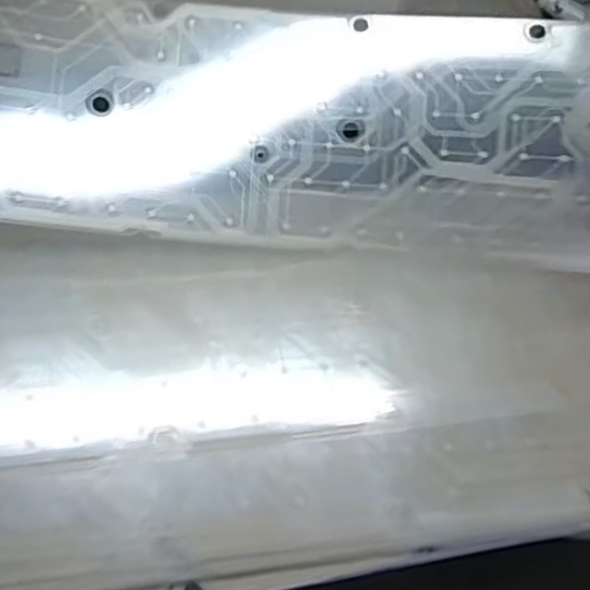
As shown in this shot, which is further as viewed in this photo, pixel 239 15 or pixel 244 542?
pixel 239 15

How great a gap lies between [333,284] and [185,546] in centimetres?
13.7

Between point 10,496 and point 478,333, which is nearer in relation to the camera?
point 10,496

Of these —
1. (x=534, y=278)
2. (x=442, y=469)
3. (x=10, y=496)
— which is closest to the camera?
(x=10, y=496)

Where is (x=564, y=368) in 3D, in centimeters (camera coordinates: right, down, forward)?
(12.5, 3.4, 34.0)

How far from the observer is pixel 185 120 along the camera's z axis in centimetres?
33.4

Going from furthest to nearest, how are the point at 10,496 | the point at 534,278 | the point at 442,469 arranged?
the point at 534,278
the point at 442,469
the point at 10,496

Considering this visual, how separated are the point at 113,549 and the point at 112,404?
0.194ft

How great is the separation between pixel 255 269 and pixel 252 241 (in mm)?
14

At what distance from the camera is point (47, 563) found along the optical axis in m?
0.279

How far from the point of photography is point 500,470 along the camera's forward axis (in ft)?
1.048

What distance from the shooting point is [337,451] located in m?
0.310

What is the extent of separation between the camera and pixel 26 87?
309 mm

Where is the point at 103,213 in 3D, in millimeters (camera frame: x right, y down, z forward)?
(-91, -39, 316)

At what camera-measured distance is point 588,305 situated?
35.0 centimetres

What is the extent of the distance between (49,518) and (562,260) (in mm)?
266

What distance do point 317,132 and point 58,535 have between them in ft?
0.723

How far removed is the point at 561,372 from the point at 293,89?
0.188 m

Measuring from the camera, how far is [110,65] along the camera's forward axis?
0.324 metres

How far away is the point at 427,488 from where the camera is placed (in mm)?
311

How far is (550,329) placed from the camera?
344 mm

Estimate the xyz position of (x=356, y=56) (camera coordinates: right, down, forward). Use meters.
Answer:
(0.031, -0.121, 0.344)

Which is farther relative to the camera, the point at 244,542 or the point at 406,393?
the point at 406,393
